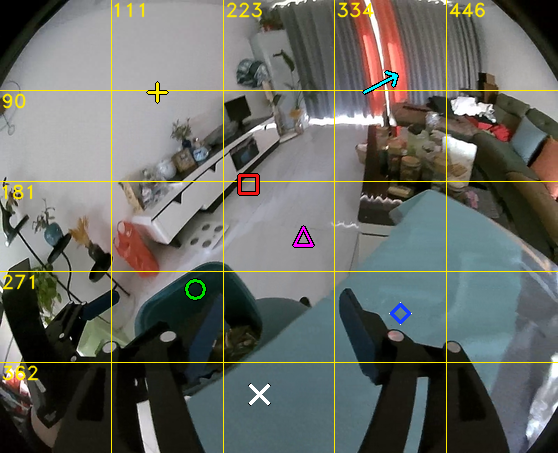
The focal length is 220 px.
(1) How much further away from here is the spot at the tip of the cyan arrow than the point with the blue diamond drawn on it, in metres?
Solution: Around 2.03 metres deeper.
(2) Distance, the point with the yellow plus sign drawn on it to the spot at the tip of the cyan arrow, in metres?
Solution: Just about 3.27 metres.
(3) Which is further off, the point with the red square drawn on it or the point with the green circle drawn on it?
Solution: I think the point with the red square drawn on it.
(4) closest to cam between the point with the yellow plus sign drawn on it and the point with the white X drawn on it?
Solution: I'd say the point with the white X drawn on it.
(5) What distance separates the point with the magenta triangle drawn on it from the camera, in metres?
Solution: Close to 1.41 metres.
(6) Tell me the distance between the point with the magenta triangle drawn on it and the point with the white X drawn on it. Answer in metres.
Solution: It's about 1.28 metres.
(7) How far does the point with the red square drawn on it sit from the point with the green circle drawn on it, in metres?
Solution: approx 1.91 metres
